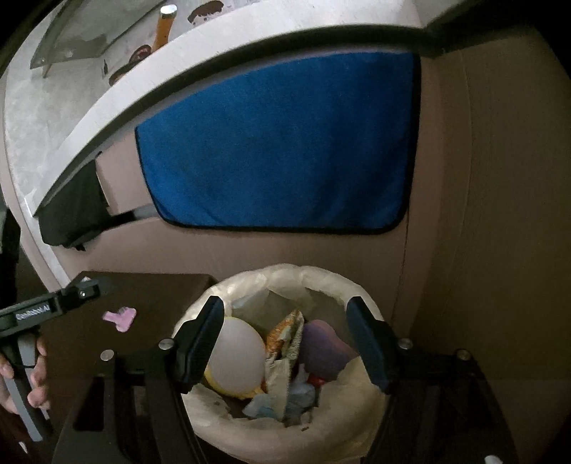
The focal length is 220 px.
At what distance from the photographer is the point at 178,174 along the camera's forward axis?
26.2 centimetres

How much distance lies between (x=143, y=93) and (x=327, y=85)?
22.3 centimetres

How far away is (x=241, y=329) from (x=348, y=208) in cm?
19.1

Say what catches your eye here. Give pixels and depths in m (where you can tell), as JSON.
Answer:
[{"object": "pale round lid", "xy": [237, 357], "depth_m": 0.222}, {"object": "orange wrapper", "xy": [286, 336]}, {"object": "blue cloth", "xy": [286, 142], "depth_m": 0.219}, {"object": "white bag", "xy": [321, 275], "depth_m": 0.262}, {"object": "black cloth", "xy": [71, 214]}]

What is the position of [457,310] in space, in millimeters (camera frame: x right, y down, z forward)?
(203, 80, 189)

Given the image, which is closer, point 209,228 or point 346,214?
point 346,214

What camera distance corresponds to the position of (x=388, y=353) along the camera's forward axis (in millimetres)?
68

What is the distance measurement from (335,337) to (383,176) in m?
0.192

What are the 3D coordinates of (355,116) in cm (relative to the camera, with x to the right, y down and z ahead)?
(7.2, -12.7, 18.7)

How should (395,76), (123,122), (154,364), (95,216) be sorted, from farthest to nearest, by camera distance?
1. (95,216)
2. (123,122)
3. (395,76)
4. (154,364)

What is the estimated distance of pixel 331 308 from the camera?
25.3cm

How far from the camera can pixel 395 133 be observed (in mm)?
187

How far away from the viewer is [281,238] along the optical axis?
0.296m

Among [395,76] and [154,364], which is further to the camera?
[395,76]

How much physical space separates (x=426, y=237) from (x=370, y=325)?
0.741ft

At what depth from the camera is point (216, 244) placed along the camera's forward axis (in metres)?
0.325

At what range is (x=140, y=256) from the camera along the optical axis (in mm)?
389

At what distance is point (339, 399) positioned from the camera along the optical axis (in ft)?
0.426
